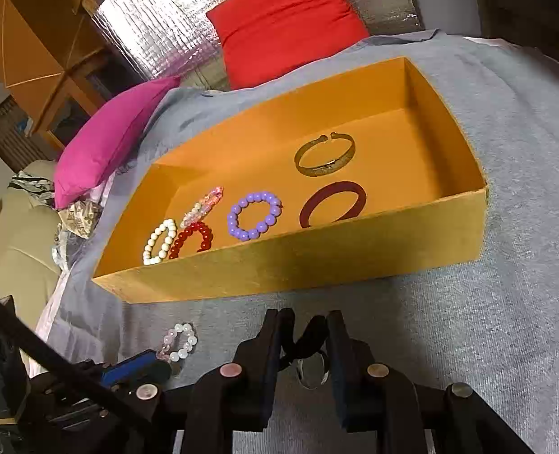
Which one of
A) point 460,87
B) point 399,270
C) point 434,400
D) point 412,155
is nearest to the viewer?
point 434,400

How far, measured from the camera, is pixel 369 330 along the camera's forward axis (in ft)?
0.493

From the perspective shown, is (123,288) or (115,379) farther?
(123,288)

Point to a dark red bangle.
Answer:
[332,203]

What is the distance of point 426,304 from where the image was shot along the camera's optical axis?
142 mm

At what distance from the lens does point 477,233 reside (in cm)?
11.8

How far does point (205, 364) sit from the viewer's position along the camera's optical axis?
19.2 cm

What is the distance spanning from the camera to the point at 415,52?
35.2 cm

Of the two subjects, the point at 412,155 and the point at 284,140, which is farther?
the point at 284,140

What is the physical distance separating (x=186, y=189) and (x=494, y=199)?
0.379 meters

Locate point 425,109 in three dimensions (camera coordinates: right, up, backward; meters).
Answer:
(0.128, 0.108, -0.208)

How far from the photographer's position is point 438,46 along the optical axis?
0.333 metres

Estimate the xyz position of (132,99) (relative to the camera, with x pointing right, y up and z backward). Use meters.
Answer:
(-0.379, 0.329, -0.586)

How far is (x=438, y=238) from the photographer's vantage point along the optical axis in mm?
126

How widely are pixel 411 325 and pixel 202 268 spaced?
0.141 meters

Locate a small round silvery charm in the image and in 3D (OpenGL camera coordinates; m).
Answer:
[313,371], at (0.019, -0.086, -0.149)

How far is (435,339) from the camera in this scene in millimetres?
126

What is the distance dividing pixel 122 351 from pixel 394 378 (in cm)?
30.7

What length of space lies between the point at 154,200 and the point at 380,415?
0.388 meters
